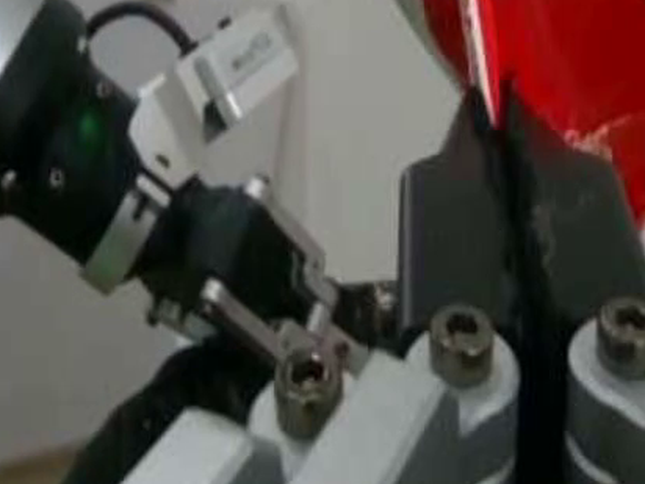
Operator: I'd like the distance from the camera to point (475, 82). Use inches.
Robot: 5.4
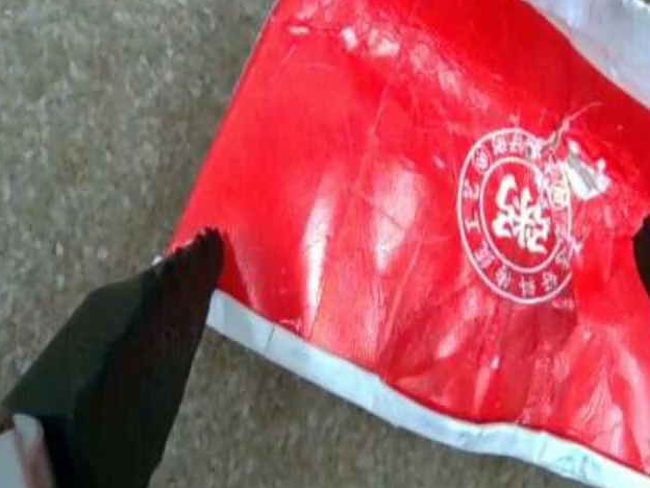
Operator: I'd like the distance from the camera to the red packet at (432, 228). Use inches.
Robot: 5.1
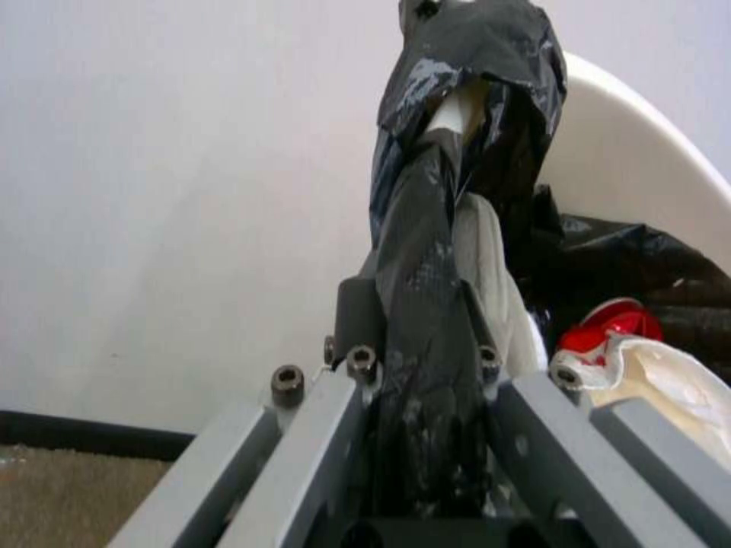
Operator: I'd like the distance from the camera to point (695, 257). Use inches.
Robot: 7.3
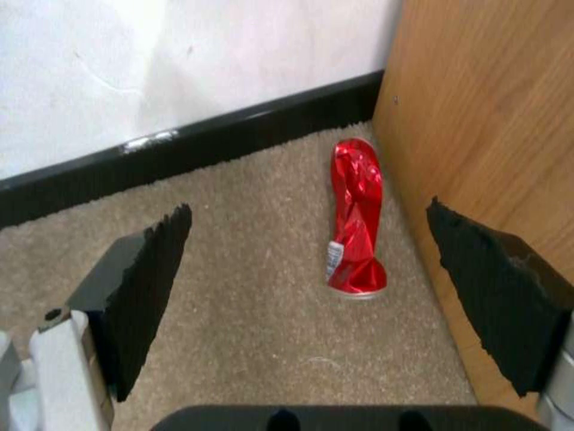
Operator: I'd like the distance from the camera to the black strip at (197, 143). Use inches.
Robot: 13.4
